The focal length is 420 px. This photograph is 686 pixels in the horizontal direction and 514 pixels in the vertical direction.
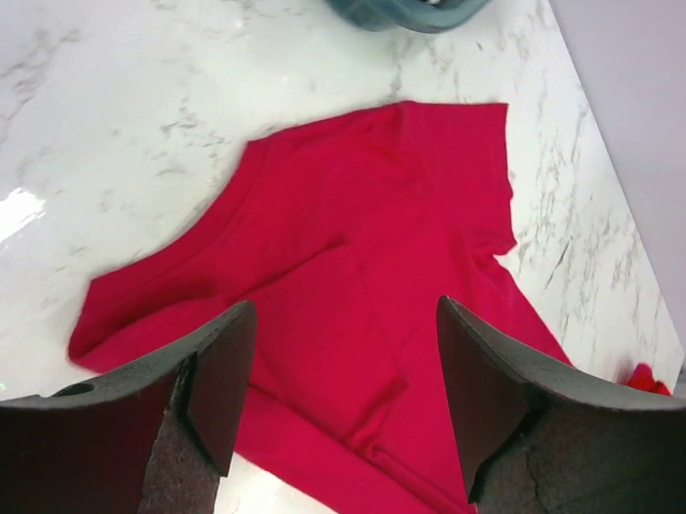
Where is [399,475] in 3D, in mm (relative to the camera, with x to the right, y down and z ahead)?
(48, 208, 399)

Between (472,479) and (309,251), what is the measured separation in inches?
9.70

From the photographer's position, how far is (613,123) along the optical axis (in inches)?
24.19

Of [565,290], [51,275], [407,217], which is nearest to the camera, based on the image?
[51,275]

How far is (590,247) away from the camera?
622mm

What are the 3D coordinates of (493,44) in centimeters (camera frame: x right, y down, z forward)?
(16.6, -24.6, 47.7)

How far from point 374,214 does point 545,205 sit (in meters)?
0.290

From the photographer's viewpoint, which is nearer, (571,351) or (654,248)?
(571,351)

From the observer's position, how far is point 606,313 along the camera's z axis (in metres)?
0.657

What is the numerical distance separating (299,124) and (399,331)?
0.674 ft

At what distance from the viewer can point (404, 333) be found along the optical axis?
40.1cm

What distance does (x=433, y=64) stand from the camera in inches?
16.61

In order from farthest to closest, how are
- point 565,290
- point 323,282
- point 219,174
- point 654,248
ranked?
point 654,248 > point 565,290 > point 323,282 > point 219,174

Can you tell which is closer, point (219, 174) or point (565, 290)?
point (219, 174)

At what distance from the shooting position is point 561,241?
57.2 cm

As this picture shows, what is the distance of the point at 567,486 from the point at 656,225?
79.8cm

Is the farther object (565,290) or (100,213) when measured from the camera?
(565,290)

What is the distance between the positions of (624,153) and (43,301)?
743mm

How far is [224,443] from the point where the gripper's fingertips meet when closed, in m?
0.058

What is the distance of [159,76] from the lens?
27.4cm

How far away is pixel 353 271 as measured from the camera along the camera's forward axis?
36.4 centimetres

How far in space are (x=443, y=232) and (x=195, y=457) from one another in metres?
0.370

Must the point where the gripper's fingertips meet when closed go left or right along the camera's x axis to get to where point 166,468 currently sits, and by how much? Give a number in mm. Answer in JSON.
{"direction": "left", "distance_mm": 32}

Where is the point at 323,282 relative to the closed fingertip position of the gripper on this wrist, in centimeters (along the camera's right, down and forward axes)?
(-2.0, 0.1, 19.6)

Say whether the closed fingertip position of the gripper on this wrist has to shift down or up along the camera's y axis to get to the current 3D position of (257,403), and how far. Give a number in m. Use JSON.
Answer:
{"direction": "down", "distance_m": 0.089}

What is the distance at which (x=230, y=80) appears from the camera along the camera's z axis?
30.2 cm

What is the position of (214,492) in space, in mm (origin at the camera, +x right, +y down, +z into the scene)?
(-34, 60, 106)
